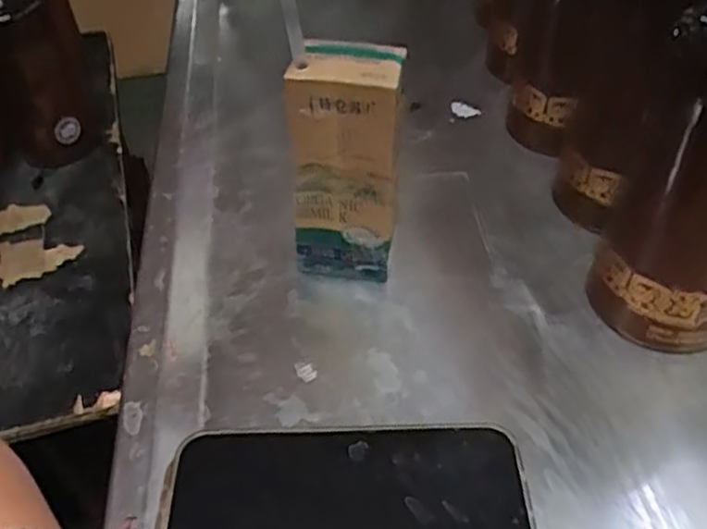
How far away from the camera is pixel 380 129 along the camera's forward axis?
343 mm

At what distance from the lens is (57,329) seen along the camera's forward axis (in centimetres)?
55.2

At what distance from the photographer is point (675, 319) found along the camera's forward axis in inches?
14.17

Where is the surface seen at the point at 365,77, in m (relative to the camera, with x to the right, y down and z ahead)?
(0.006, -0.087, 0.330)

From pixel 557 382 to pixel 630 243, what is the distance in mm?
80

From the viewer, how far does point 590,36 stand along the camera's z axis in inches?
16.38

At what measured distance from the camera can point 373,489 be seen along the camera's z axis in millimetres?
312

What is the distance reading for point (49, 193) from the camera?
64.1 centimetres

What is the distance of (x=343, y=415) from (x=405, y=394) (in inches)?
1.34

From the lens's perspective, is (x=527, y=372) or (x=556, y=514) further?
(x=527, y=372)

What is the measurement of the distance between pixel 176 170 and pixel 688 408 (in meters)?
0.341

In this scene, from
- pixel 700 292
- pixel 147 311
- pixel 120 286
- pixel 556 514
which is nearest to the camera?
pixel 556 514

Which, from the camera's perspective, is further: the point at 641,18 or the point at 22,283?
the point at 22,283

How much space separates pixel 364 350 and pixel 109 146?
0.423m

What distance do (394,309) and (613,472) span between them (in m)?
0.144

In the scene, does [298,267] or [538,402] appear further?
[298,267]

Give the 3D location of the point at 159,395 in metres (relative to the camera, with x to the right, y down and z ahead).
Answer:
(-0.098, 0.066, 0.358)

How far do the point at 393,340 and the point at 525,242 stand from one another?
0.116 metres

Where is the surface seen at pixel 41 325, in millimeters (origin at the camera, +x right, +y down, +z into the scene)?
(-246, 48, 558)

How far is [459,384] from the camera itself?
1.200 feet

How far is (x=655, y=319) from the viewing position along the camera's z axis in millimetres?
365

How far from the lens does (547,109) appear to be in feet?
1.573

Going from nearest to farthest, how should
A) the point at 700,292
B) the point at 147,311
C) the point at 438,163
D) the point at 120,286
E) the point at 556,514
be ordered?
the point at 556,514 → the point at 700,292 → the point at 147,311 → the point at 438,163 → the point at 120,286
